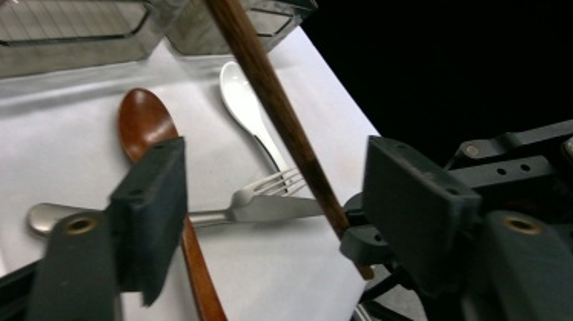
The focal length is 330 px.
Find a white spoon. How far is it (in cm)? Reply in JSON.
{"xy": [238, 95], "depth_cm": 29.2}
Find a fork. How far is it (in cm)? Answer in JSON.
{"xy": [263, 201], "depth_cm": 24.1}
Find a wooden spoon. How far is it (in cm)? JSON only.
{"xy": [146, 123], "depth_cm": 20.7}
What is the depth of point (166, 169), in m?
0.08
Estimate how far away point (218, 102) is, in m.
0.29
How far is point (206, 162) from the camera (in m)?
0.25
